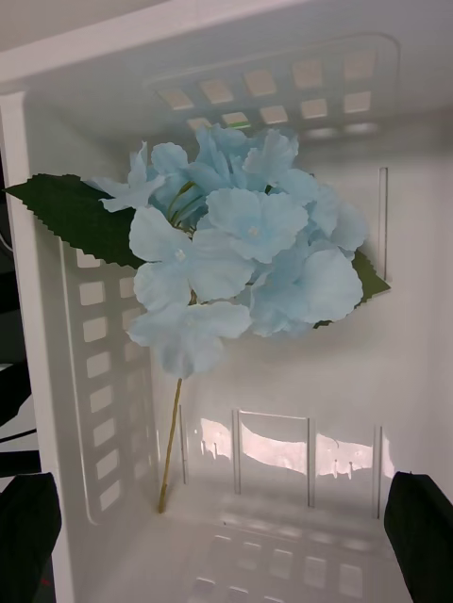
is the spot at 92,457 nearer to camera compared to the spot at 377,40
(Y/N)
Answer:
N
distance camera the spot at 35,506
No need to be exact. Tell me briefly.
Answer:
Its depth is about 9 centimeters.
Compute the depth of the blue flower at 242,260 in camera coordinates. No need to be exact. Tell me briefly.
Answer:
18 centimeters, roughly.
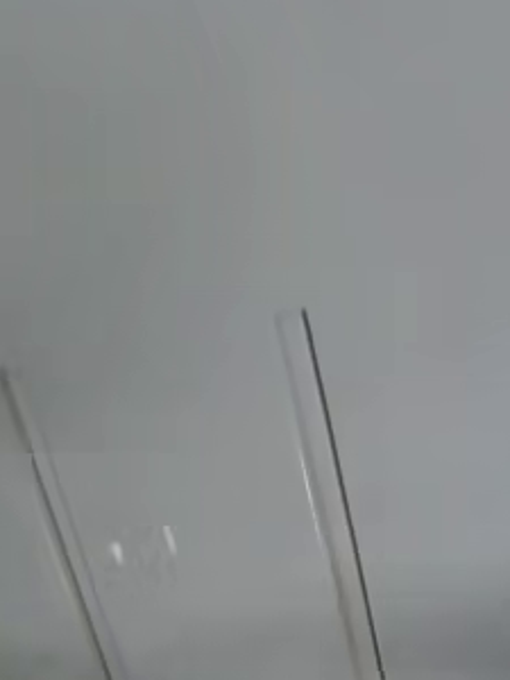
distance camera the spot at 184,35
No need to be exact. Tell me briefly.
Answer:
Its depth is about 13 centimeters.
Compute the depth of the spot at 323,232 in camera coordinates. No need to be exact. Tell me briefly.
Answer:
14 centimeters, roughly.
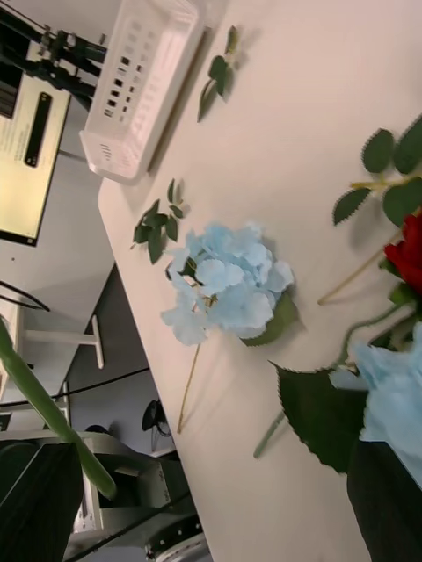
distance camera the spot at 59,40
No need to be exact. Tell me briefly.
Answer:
Its depth is about 100 centimeters.
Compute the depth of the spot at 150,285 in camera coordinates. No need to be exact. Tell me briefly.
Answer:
67 centimeters, roughly.
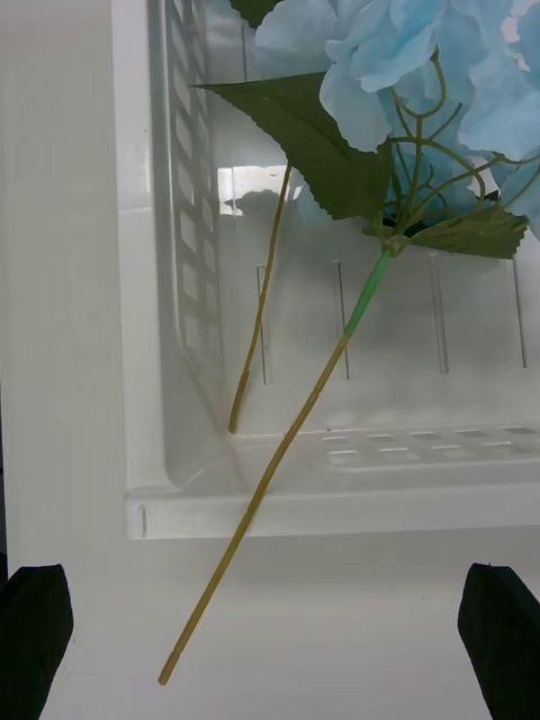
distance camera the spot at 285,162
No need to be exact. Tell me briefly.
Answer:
Its depth is about 28 centimeters.
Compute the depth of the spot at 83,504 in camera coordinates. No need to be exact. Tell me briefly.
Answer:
28 centimeters, roughly.
